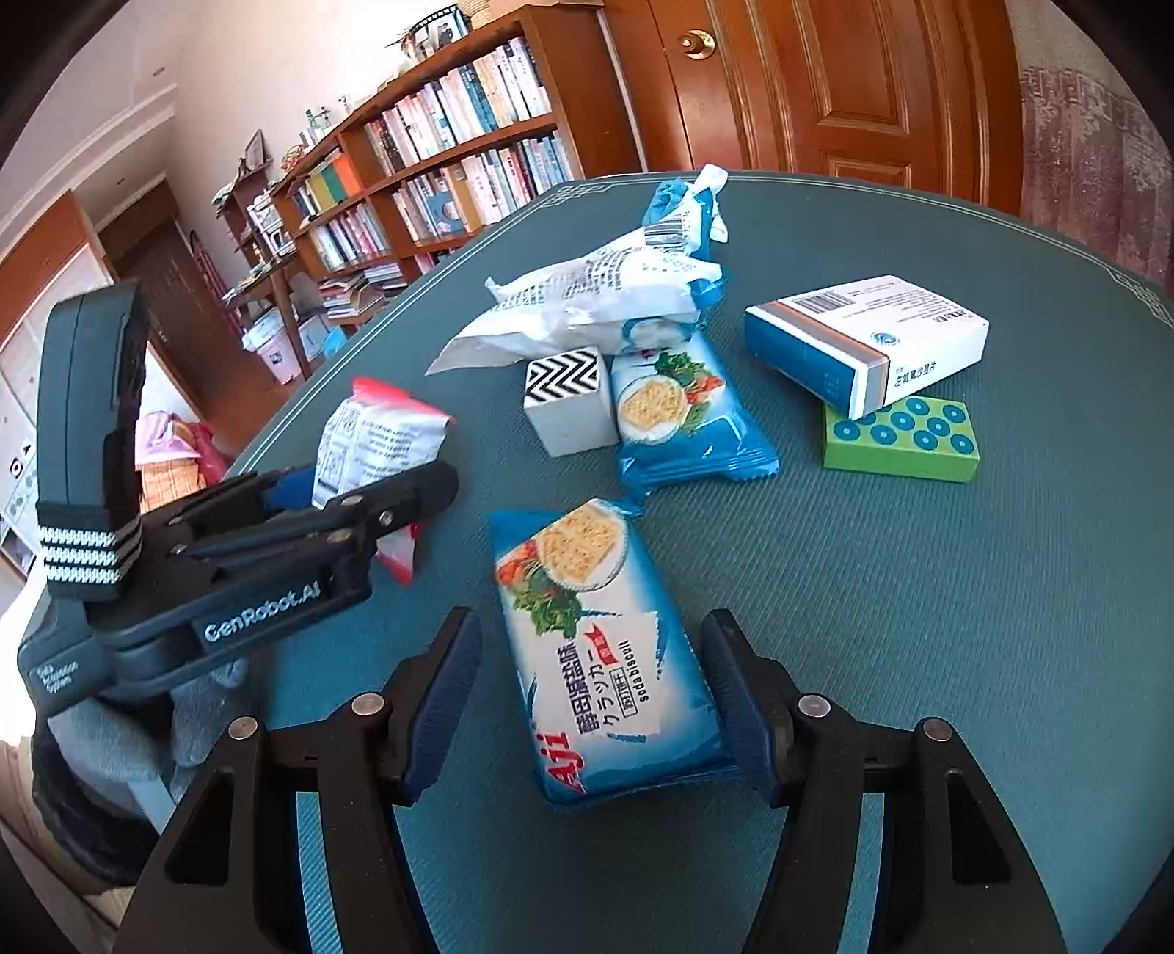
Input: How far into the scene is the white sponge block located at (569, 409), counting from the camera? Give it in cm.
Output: 16.7 cm
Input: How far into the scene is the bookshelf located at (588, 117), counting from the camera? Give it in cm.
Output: 67.7 cm
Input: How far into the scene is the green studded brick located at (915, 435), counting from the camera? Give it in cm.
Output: 12.5 cm
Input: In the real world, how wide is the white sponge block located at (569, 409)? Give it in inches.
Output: 1.3 in
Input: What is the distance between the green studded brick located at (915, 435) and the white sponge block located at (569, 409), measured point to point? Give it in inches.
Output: 5.0 in
